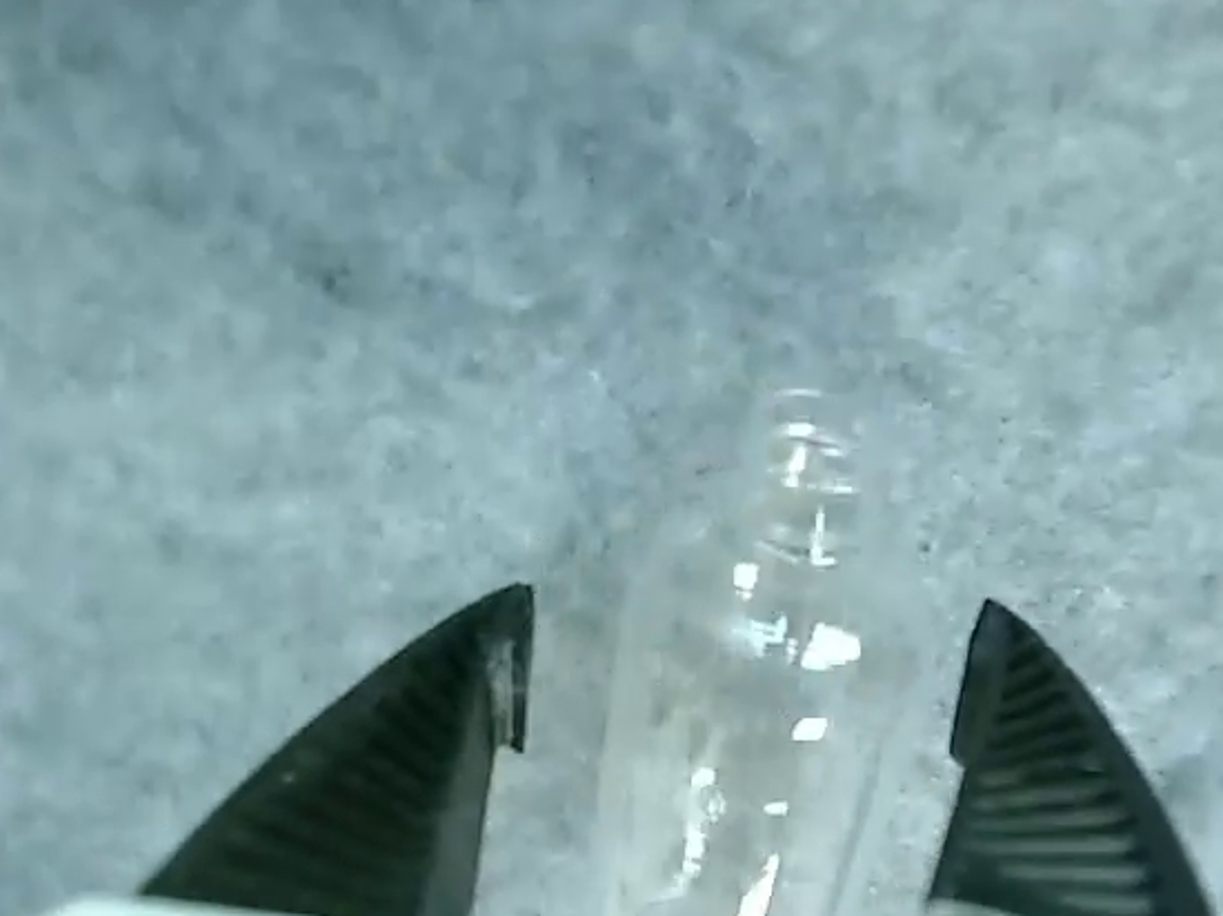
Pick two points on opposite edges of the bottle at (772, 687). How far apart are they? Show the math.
Physical size ≈ 4.8 cm
Edges: (616, 666), (913, 706)
Size in pixels = √((913 − 616)² + (706 − 666)²) = 300 px
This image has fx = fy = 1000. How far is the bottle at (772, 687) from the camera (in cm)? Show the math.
Depth = focal length × physical size / size in pixels = 1000 × 4.8 / 300 = 16.0 cm
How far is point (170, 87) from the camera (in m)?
0.13
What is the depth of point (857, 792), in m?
0.17
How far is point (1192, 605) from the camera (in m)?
0.15
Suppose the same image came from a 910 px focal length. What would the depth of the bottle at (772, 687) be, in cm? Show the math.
Depth = focal length × physical size / size in pixels = 910 × 4.8 / 300 = 14.6 cm
